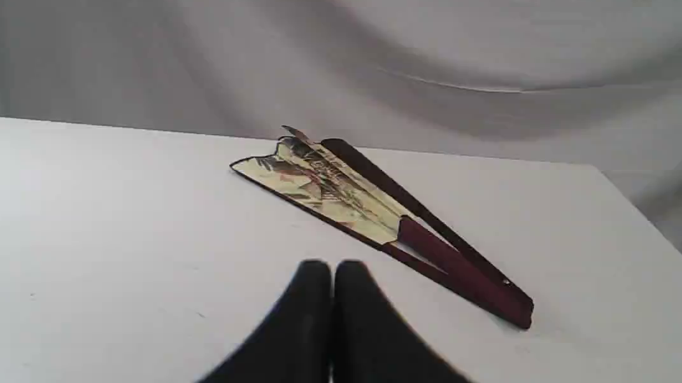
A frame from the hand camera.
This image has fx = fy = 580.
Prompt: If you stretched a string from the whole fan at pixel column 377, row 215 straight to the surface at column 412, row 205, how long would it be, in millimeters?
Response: roughly 35mm

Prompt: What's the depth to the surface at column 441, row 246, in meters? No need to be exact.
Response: roughly 0.49m

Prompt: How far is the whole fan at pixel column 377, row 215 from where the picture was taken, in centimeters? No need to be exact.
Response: roughly 53cm

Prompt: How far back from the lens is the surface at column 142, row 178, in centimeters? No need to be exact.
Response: roughly 57cm

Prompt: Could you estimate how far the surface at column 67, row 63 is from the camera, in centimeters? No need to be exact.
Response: roughly 136cm

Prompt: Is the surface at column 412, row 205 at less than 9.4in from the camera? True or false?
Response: false

